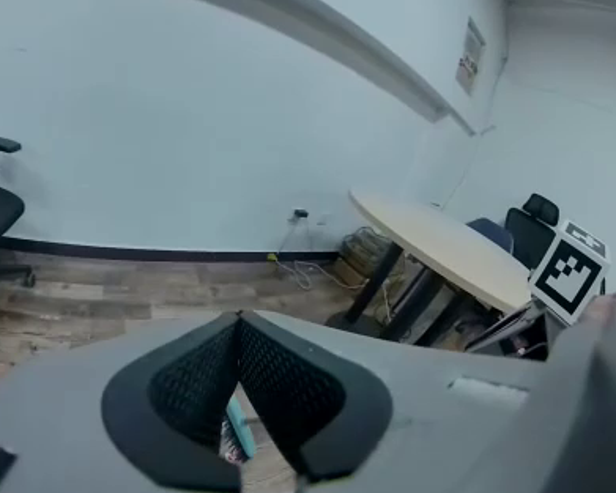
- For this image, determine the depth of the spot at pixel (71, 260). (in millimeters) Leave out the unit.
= 847
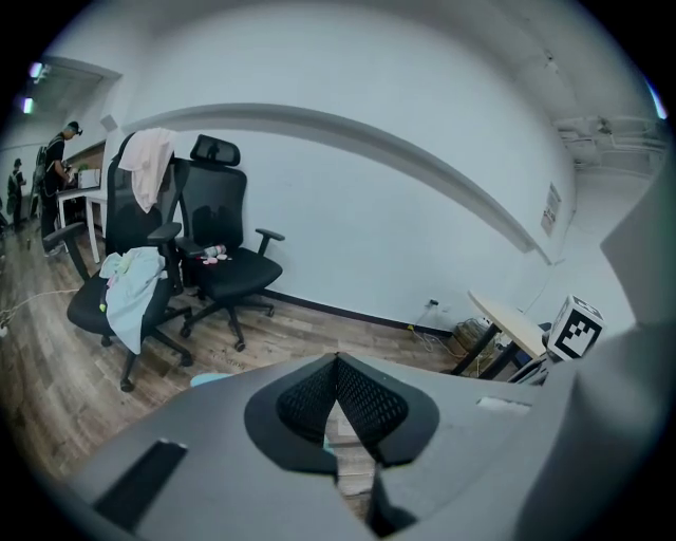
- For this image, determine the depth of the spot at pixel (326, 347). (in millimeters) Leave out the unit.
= 1124
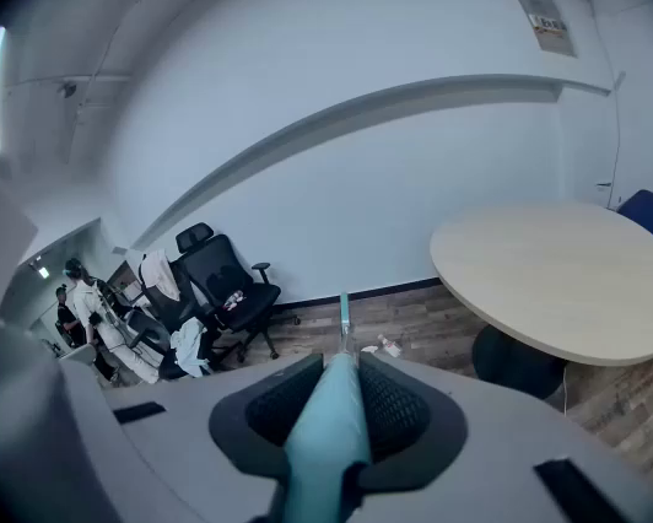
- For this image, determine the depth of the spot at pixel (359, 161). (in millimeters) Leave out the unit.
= 1128
